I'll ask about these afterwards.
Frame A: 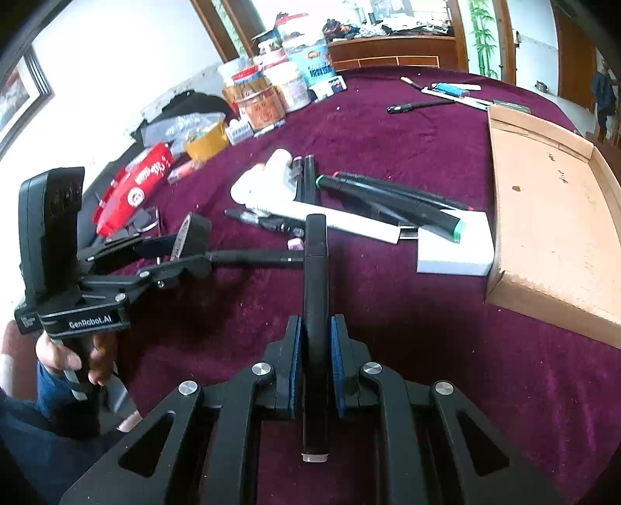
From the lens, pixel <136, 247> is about 17 centimeters away.
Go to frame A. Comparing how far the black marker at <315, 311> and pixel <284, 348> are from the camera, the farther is the black marker at <315, 311>.
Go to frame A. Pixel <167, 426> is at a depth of 5 centimeters.
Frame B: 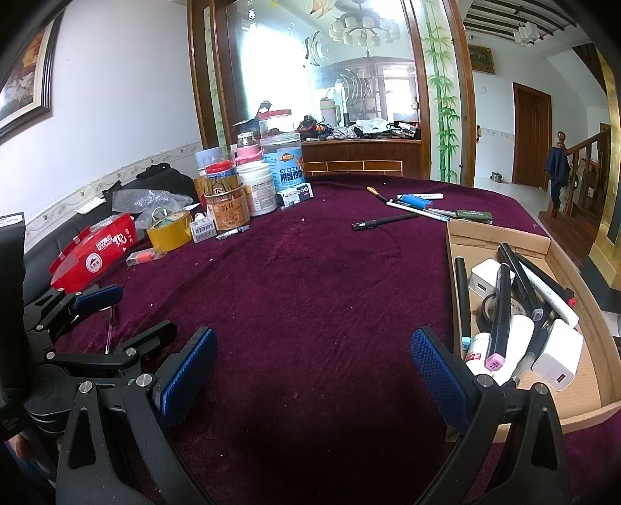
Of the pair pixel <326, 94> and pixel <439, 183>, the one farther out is pixel <326, 94>.
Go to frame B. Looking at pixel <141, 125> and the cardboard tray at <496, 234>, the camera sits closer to the cardboard tray at <496, 234>.
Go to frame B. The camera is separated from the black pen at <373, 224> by 40 centimeters.
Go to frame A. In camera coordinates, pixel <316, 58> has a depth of 39 centimeters.
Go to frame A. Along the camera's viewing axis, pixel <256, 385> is 7 centimeters out.
